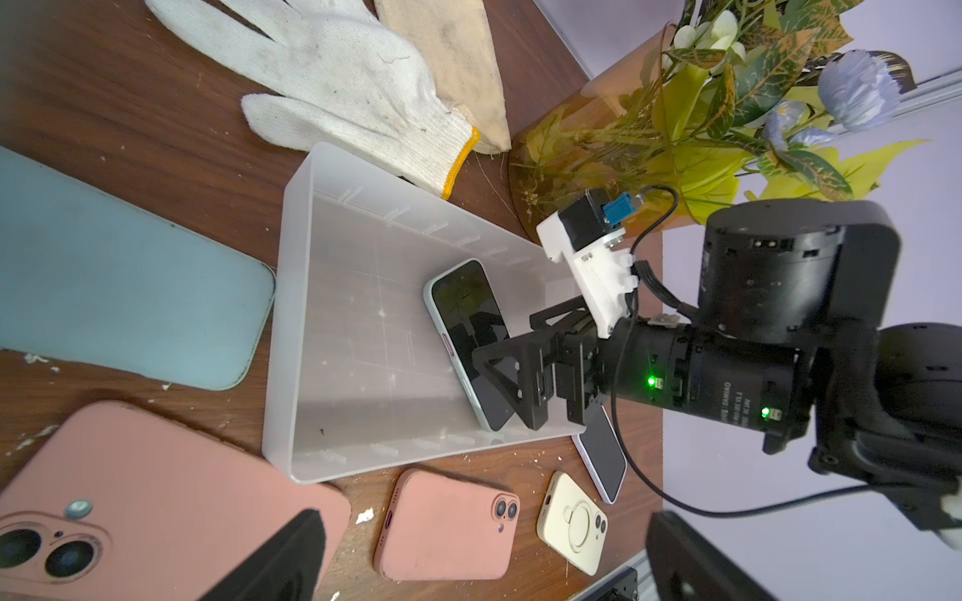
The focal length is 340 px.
how far is the storage box at column 369, row 405 off the gripper centerline, left or right, in centimetres? No need to be exact. Answer in a sentence. The left-right offset of the storage box at column 369, row 405 with respect to the end effector is 9 centimeters left.
How far must the arm move sideways so the gripper is aligned with the phone at column 449, row 527, in centimetres? No need to be exact. Answer in a sentence. Measured sideways from the fingers, the position of the phone at column 449, row 527 is 3 centimeters left.
Teleop check — nudging the hand 9.7 centimeters forward, would it still be short of the phone at column 449, row 527? Write 1 for yes and 0 for no. 1
